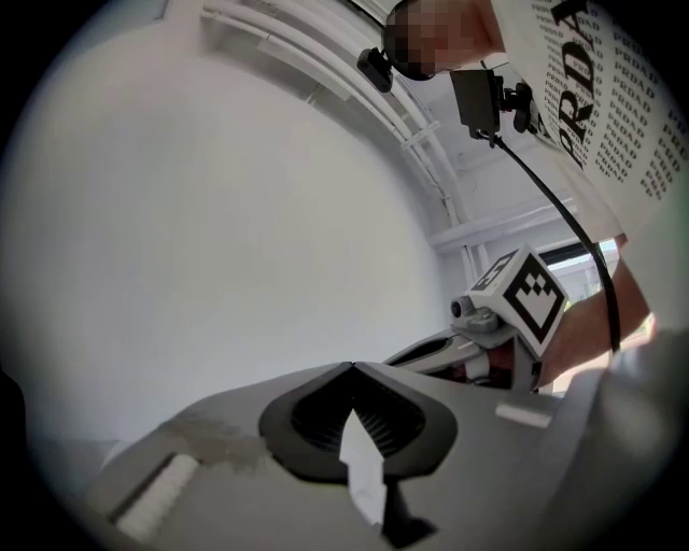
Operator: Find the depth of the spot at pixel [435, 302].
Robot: The camera is separated from the spot at pixel [435, 302] by 55in.
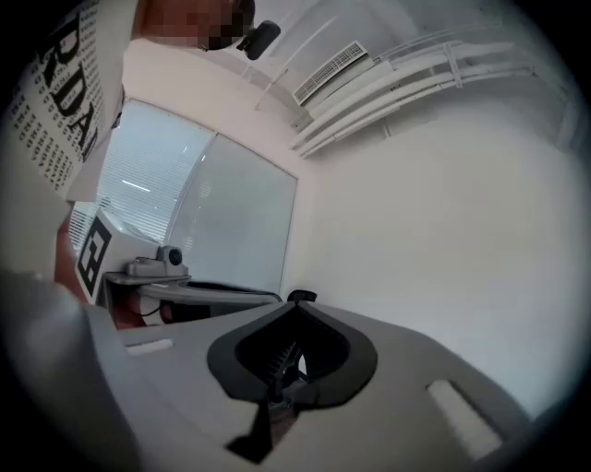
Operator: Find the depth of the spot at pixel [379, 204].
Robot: The camera is separated from the spot at pixel [379, 204] by 43in.
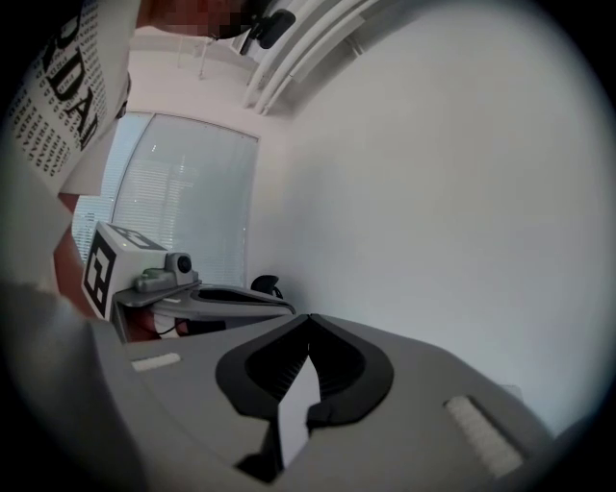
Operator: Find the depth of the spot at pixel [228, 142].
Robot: The camera is separated from the spot at pixel [228, 142] by 41in.
